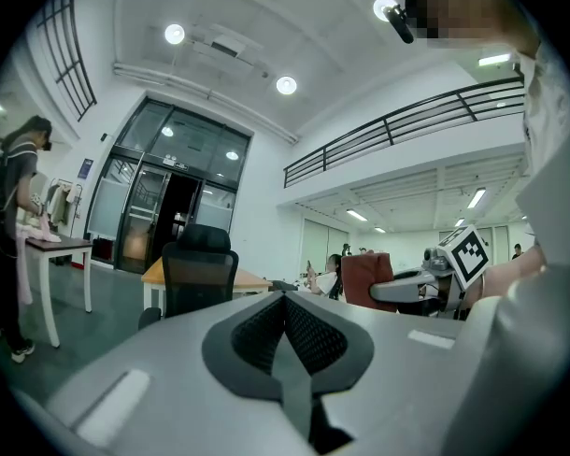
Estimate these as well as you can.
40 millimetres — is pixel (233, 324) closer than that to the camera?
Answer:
No.
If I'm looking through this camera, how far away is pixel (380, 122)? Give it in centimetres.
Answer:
About 200.8 centimetres.
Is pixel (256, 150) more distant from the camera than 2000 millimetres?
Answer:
Yes.
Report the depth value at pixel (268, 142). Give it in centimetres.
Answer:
About 405.7 centimetres.
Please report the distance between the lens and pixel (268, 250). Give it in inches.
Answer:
About 150.5 inches.
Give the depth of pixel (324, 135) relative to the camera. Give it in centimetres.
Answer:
About 330.7 centimetres.
